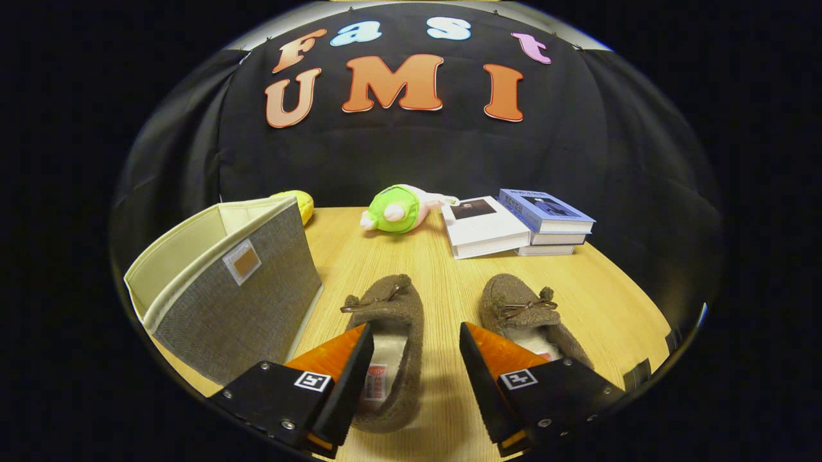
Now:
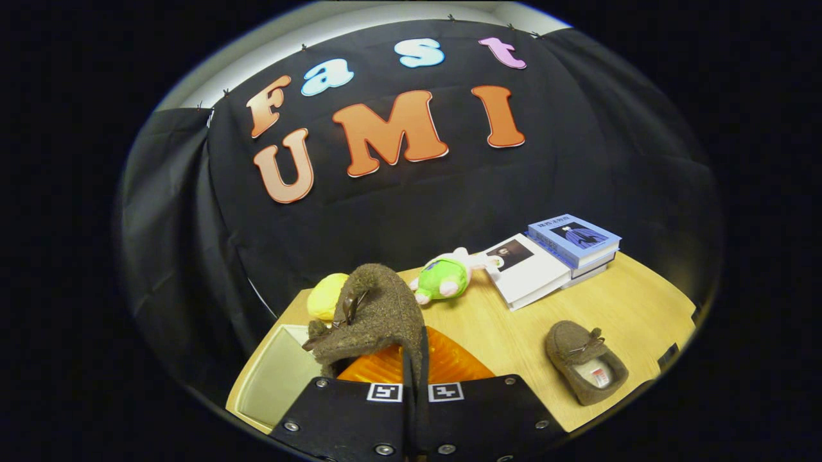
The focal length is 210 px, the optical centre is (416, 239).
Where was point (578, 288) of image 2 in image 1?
[537, 260]
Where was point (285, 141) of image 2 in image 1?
[298, 77]
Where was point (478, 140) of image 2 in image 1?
[474, 107]
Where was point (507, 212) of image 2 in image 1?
[485, 178]
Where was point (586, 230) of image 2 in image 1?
[559, 206]
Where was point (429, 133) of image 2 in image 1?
[428, 89]
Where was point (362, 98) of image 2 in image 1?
[380, 53]
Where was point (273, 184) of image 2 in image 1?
[273, 110]
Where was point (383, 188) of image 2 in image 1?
[370, 126]
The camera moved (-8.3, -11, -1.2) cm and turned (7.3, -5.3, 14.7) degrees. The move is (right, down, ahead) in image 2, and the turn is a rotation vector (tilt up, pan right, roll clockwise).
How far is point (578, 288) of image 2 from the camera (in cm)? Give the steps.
Match in image 1: (537, 260)
Lens distortion: too large to triangulate
Estimated depth ≈ 36.7 cm
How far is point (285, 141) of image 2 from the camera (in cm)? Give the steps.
Match in image 1: (298, 77)
Lens distortion: too large to triangulate
Estimated depth ≈ 62.8 cm
